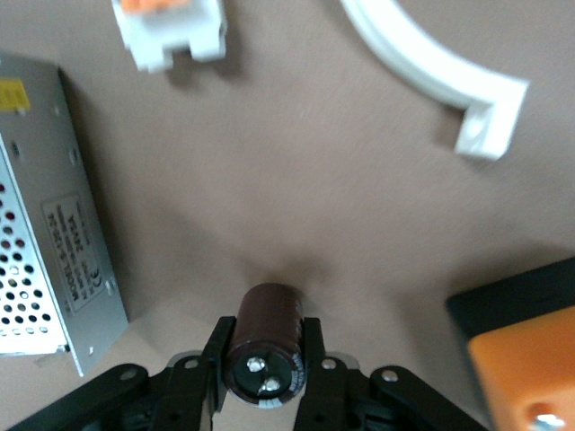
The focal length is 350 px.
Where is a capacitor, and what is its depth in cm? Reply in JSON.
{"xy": [265, 346], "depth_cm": 12.4}
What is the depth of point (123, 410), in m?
0.10
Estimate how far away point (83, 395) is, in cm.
10.0
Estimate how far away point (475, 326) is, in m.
0.14
